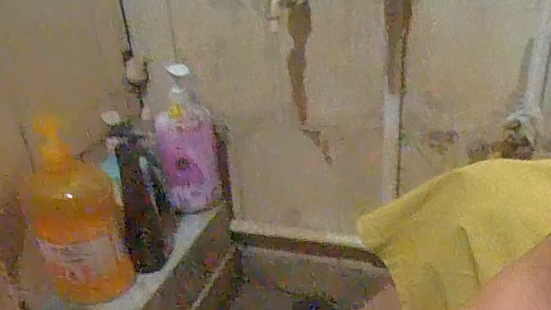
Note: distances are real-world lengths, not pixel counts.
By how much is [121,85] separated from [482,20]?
60.9 cm

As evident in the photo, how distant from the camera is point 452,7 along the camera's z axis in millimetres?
650

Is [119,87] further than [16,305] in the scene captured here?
Yes

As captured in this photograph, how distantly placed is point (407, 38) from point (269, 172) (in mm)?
402

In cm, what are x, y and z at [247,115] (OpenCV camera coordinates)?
(-5.5, -7.8, 91.5)

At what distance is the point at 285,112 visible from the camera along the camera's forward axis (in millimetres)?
885

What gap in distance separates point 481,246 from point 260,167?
0.505 m

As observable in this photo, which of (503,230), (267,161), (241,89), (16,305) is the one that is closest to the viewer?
(503,230)

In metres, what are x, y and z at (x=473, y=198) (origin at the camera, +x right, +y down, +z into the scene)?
(0.217, 0.048, 0.516)

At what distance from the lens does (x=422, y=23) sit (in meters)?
0.657

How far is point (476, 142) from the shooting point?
28.85 inches

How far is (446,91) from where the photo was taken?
2.330 feet

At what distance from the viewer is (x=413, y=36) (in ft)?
2.191

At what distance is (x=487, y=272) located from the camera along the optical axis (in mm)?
504

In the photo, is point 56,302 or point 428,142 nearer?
point 56,302

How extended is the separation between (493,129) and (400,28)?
0.727 ft

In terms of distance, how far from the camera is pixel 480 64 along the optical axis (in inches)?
27.37

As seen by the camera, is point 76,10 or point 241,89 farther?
point 241,89

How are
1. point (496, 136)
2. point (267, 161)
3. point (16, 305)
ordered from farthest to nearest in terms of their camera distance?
1. point (267, 161)
2. point (496, 136)
3. point (16, 305)

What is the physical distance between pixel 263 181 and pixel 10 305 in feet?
1.610

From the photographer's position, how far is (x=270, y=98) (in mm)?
866

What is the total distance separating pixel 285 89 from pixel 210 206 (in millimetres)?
260

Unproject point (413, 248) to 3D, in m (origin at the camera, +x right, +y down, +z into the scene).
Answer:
(0.168, 0.114, 0.574)
